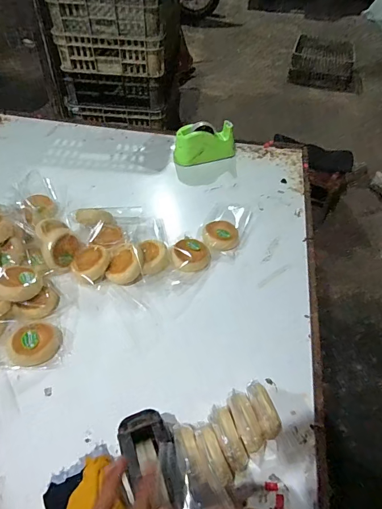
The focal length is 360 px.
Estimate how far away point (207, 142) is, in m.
1.139
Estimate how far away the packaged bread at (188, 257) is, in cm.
86.4
